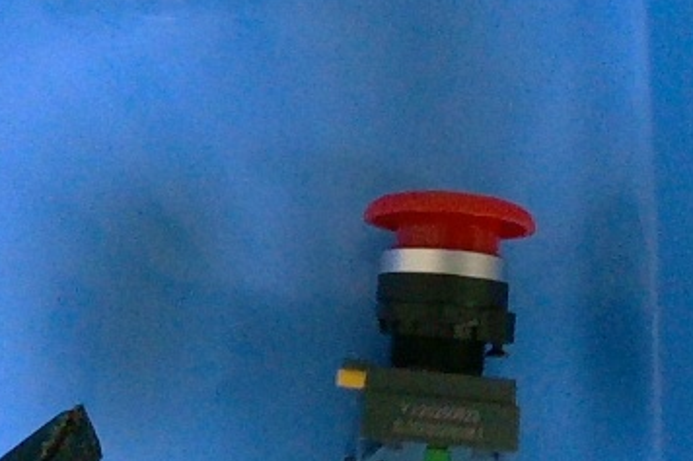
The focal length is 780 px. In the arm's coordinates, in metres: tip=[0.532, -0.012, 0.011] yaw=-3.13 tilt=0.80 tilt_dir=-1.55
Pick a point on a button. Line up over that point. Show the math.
Button: pixel (437, 362)
Spot straight below the gripper: (368, 436)
Offset right in the image: about 0.014 m
Offset up in the image: about 0.015 m
Image right, in the arm's axes = (cos(yaw), sin(yaw)) = (cos(-3.13), sin(-3.13)) = (-1.000, -0.012)
Image up, in the arm's axes = (-sin(yaw), cos(yaw)) = (0.012, -1.000)
Move = offset right * image right + offset up * image up = 0.014 * (-1.000, -0.012) + 0.015 * (0.012, -1.000) = (-0.014, -0.015) m
Goal = tip + move = (0.532, -0.012) + (-0.014, -0.015) = (0.518, -0.027) m
Length of the move = sqrt((-0.014)^2 + (-0.015)^2) = 0.021 m
Lined up to begin with (within 0.02 m)? 0.021 >= 0.02, so no
